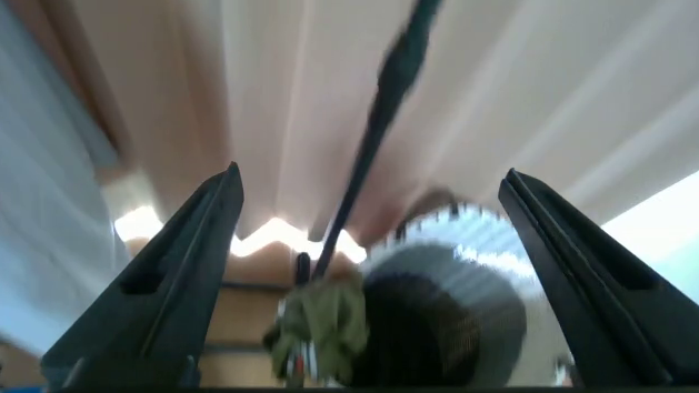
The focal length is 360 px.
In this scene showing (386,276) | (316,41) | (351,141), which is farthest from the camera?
(386,276)

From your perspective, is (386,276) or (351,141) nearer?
(351,141)

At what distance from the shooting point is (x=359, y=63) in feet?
1.614

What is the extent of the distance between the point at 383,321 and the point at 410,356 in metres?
0.108

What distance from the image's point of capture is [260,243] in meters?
0.945

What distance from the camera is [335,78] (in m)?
0.508

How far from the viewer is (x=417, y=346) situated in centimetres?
92.7

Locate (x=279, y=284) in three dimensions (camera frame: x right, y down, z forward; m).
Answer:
(-0.177, 0.225, 0.908)

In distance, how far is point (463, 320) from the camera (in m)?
0.881

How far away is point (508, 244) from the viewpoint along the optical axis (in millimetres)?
715

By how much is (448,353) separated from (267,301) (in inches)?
18.61

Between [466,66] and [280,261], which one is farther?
[280,261]

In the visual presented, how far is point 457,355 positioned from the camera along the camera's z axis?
883mm

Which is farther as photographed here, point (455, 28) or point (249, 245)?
point (249, 245)

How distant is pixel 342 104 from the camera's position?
1.809ft

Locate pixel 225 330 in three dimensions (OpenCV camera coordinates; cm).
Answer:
(-29.1, 31.4, 83.3)

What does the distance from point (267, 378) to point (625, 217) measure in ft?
3.091

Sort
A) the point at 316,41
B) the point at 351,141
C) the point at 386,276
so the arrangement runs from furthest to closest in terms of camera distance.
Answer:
the point at 386,276 → the point at 351,141 → the point at 316,41

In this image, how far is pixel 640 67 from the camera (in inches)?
22.01

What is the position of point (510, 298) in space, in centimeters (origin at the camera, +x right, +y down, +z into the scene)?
(34.9, 22.1, 77.6)

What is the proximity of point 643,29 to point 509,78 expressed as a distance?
18.1cm

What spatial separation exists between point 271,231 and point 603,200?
2.677ft

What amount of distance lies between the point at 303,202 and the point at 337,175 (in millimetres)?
124
